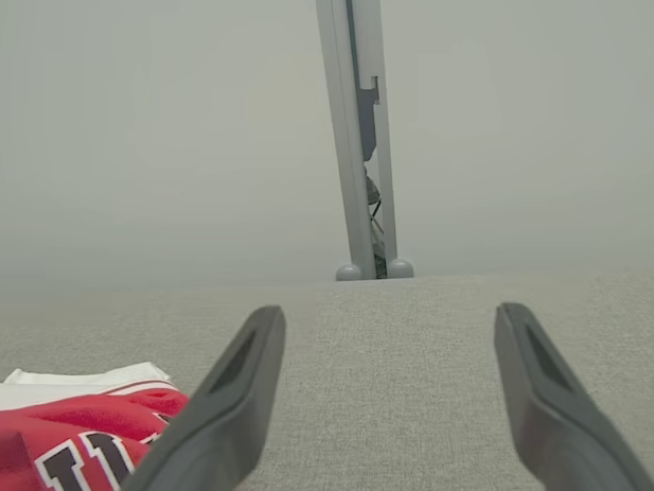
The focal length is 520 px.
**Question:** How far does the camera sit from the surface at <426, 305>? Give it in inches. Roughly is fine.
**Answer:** 16 in

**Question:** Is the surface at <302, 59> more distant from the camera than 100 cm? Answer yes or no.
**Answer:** no

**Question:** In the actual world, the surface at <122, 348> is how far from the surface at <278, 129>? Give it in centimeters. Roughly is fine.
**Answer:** 39 cm

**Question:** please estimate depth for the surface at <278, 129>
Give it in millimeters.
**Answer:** 708 mm

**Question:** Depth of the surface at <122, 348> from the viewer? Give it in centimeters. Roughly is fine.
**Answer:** 41 cm

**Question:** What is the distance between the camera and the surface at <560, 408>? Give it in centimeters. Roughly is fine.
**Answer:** 7 cm

